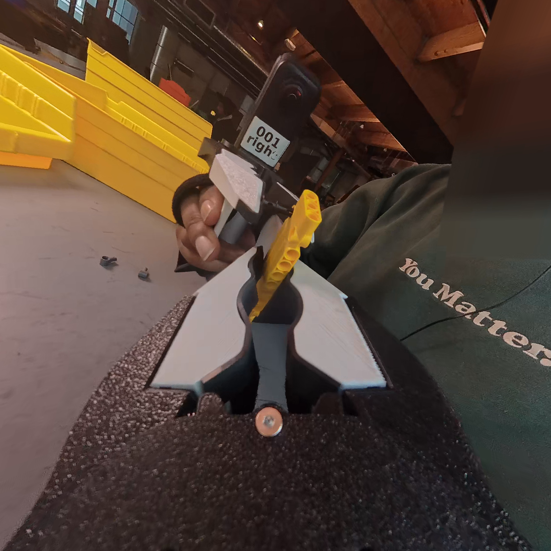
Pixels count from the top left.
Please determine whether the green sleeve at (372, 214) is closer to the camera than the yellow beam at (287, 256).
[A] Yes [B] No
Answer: B
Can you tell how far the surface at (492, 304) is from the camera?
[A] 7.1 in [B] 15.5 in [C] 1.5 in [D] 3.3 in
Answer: A
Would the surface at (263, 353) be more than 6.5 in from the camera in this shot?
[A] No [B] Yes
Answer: B
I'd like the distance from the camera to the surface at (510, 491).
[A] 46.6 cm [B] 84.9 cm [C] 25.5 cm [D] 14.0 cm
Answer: D
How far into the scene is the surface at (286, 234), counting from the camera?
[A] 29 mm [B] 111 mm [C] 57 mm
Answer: B
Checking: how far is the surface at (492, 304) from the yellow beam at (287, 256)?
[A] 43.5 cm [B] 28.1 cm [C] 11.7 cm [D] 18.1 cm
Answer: D
